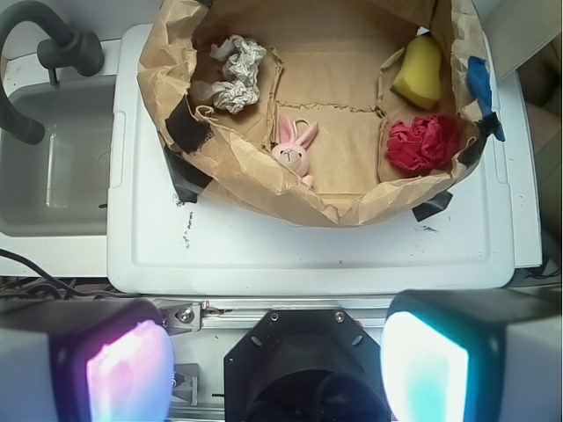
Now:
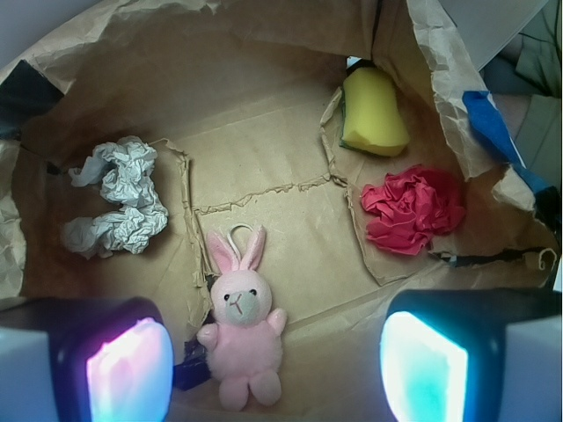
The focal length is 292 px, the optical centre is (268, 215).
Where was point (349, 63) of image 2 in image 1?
[418, 33]
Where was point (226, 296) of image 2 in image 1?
[282, 151]
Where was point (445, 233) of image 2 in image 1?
[441, 166]
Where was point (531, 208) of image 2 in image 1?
[477, 121]
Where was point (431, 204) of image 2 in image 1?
[435, 136]
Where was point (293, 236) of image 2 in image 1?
[335, 139]
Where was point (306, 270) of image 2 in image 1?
[336, 163]
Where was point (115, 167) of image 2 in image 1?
[238, 53]
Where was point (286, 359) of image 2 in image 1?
hidden
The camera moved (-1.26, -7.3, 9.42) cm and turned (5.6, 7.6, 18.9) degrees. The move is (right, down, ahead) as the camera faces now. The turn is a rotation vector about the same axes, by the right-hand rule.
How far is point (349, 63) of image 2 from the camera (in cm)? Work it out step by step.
Match in image 1: (418, 33)
Lens distortion: too large to triangulate
Depth by eye ≈ 22.2 cm
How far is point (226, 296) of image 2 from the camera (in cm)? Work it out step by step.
Match in image 1: (282, 151)
Lens distortion: small
Corrected for the turn = (282, 151) rotated by (-5.6, -7.6, -18.9) degrees = (227, 185)
Shift in y = 185 - 296 = -111 px
Pixels from centre = 185 - 215 = -30 px
Depth = (focal length * move down - pixels from centre * move ahead) / shift = (292 * (-7.3) - (-30) * 9.42) / (-111) = (-2131.6 - (-282.6)) / (-111) = -1849 / (-111) = 16.7 cm
